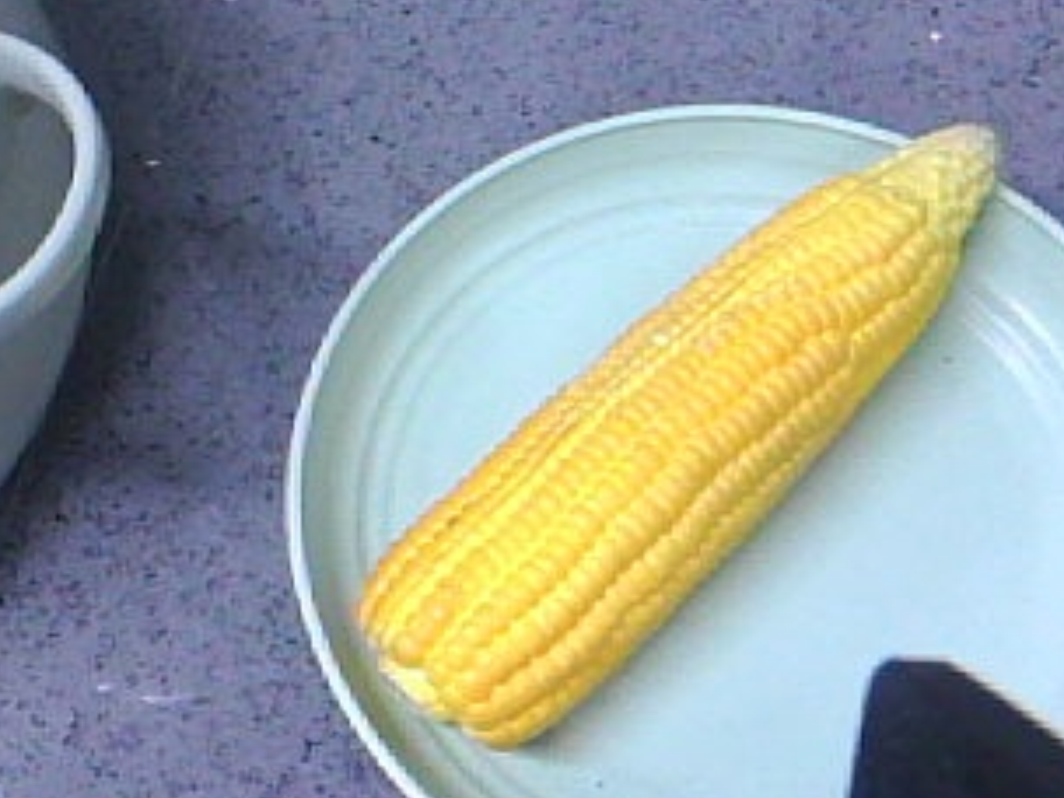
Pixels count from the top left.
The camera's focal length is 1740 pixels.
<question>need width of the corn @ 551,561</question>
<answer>0.047 m or so.</answer>
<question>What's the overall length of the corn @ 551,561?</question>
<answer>That's around 0.177 m.</answer>
